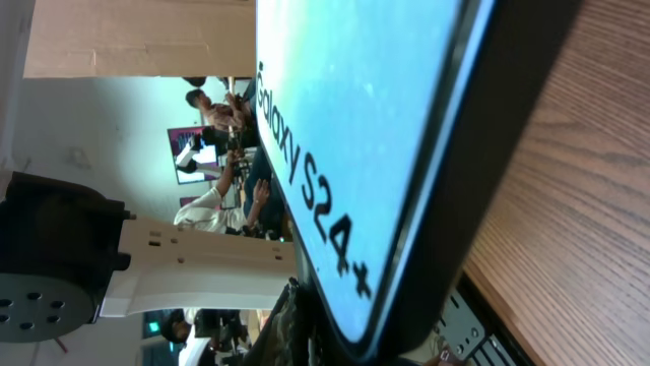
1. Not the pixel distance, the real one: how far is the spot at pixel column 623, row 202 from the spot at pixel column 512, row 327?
Around 6.5 in.
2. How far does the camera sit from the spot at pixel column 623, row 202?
It's roughly 8.9 in from the lens.
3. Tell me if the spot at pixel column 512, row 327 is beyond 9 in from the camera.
yep
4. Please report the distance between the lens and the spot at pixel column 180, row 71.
I'd say 30.1 in.
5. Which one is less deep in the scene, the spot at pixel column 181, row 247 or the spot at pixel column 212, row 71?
Closer: the spot at pixel column 181, row 247
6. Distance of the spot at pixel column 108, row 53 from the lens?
Depth: 27.6 in.
